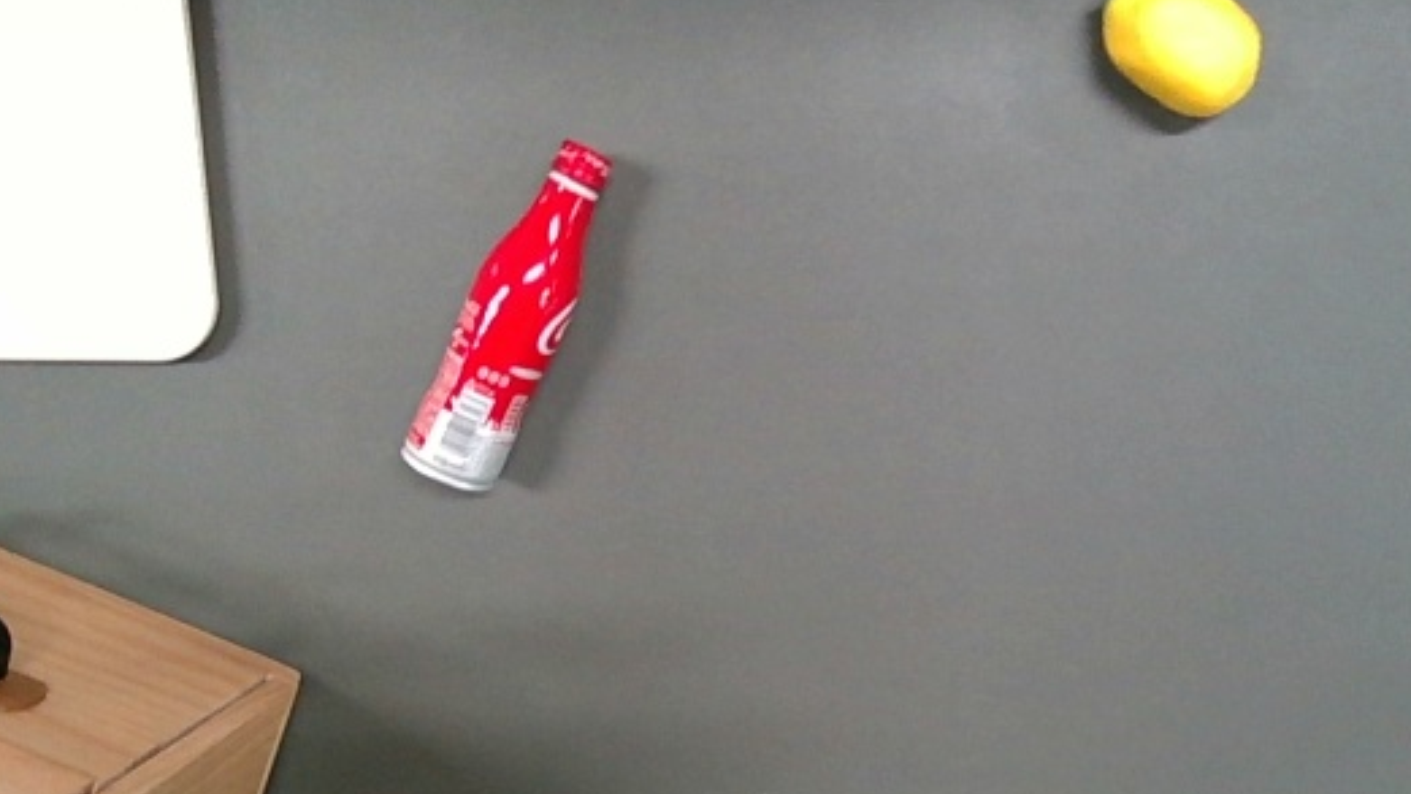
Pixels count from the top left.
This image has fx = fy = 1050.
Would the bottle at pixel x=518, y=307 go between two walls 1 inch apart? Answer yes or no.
no
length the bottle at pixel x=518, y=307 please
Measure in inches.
8
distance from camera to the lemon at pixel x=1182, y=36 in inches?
20
